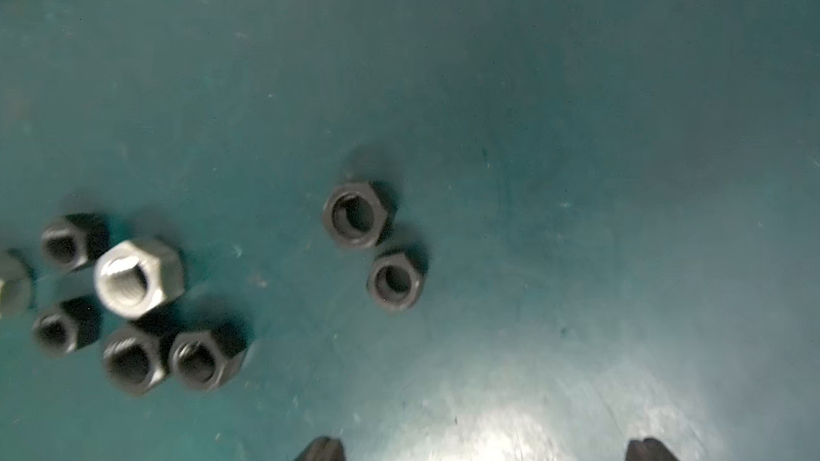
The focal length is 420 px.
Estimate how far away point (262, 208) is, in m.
0.156
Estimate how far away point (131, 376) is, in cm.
15.7
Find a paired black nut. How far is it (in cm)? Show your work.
Location: (206, 352)
Edges: (202, 330), (215, 388)
Size in pixels = sqrt((215 - 202)**2 + (388 - 330)**2) = 59 px
Actual size ~ 2.1 cm
Distance = focal length * actual size / size in pixels = 420 * 2.1 / 59 = 14.9 cm
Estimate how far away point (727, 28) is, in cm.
13.6
